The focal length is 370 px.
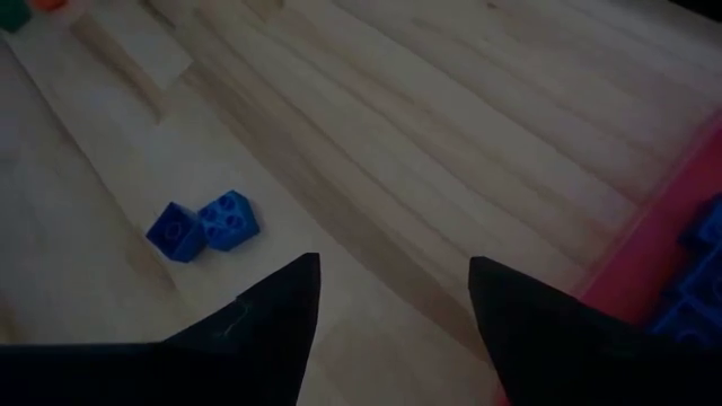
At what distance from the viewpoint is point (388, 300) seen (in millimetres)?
235

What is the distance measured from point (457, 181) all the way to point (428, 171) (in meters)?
0.021

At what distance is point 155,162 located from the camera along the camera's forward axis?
1.035ft

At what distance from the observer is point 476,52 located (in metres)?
0.272

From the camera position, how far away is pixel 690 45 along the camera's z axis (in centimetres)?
23.6

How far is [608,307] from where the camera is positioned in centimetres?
20.5

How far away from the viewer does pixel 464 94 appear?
0.265 meters

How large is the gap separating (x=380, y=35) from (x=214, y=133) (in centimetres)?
16.0

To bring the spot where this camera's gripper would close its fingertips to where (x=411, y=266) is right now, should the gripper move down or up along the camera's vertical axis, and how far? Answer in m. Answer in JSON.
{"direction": "down", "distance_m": 0.022}

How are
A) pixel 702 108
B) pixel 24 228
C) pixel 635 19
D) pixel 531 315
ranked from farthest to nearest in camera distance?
pixel 24 228
pixel 635 19
pixel 702 108
pixel 531 315

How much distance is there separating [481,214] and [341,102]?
0.138m

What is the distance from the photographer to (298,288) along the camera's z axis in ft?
0.266

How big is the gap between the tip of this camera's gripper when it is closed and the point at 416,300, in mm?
131

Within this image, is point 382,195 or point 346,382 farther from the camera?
point 382,195

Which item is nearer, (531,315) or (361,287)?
(531,315)

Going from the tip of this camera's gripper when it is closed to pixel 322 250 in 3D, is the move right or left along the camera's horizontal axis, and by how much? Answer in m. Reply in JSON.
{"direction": "left", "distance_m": 0.040}

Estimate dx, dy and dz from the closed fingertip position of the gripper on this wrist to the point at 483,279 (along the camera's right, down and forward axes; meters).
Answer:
(0.021, 0.001, -0.014)

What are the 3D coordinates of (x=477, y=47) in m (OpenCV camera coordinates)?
(0.085, -0.117, 0.273)

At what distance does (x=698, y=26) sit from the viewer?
23.9 cm

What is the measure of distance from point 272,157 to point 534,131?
192mm

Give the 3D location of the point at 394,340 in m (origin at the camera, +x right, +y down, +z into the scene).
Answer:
(0.019, 0.084, 0.227)

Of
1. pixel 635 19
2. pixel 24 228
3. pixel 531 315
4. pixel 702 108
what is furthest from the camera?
pixel 24 228

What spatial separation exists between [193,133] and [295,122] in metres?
0.095

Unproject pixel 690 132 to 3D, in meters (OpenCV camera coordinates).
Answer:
(0.199, -0.044, 0.221)

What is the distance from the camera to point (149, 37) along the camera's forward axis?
1.199ft

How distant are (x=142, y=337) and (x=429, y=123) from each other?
0.865 ft

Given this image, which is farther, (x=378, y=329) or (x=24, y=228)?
(x=24, y=228)
